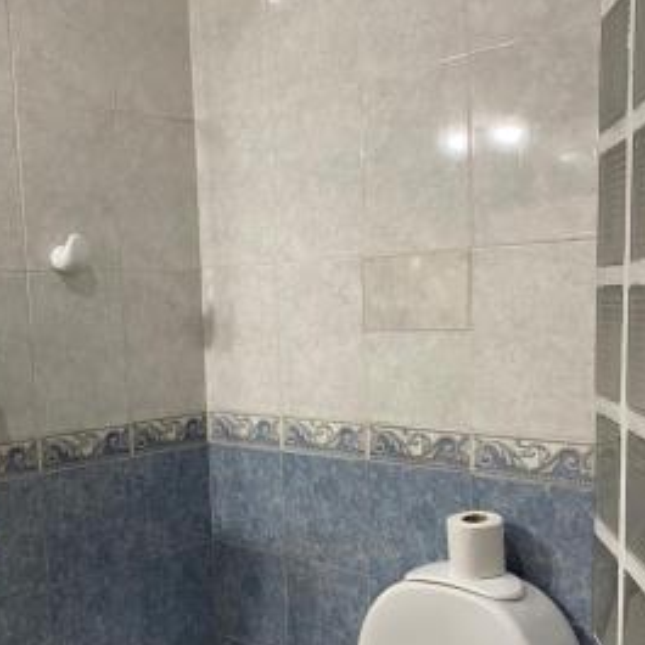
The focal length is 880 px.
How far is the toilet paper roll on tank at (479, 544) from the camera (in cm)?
157.1
